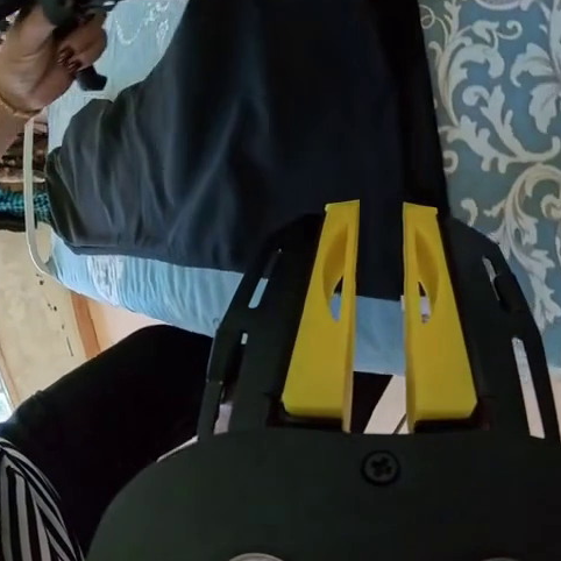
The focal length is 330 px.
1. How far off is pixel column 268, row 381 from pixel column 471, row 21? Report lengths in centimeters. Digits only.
20.9
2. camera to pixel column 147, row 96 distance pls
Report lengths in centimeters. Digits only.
37.5
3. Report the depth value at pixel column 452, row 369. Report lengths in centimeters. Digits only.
6.4
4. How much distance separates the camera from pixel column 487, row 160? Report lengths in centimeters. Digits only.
14.4
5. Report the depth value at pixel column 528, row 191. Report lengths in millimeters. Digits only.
132
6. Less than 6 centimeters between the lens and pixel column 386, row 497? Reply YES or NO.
YES.
